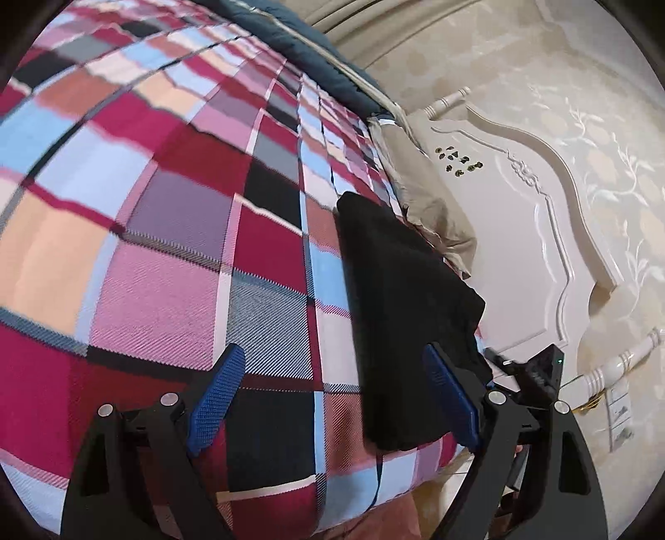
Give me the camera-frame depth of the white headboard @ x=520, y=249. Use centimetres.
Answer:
Roughly 66.6cm from the viewpoint.
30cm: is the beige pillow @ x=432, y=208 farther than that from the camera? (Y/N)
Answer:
Y.
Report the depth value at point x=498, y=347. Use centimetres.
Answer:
Depth: 62.9cm.
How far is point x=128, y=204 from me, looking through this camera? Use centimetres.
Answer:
Estimated at 9.9cm.
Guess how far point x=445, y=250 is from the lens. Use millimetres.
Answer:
That's 665mm.
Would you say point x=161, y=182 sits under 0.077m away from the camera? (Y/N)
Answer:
N.
